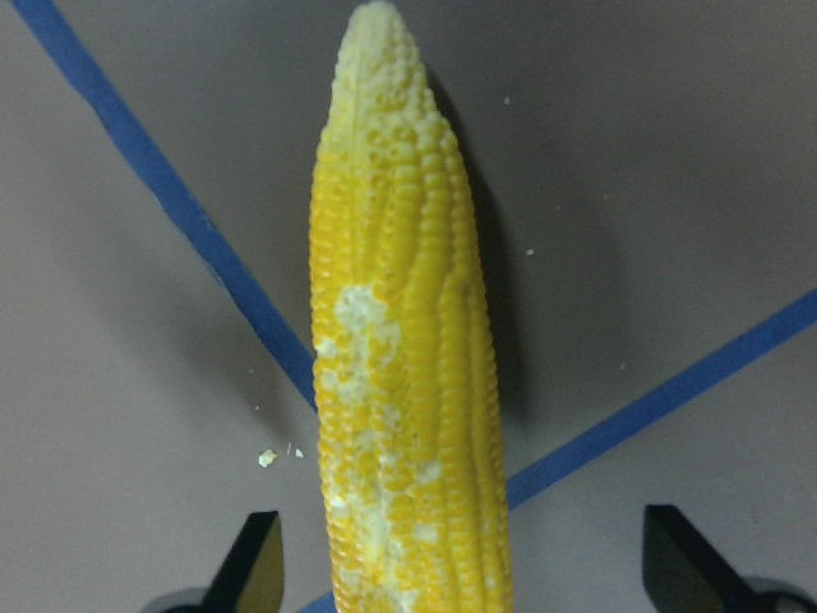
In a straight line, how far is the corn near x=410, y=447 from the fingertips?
The corn sits 3 centimetres from the gripper's fingertips.
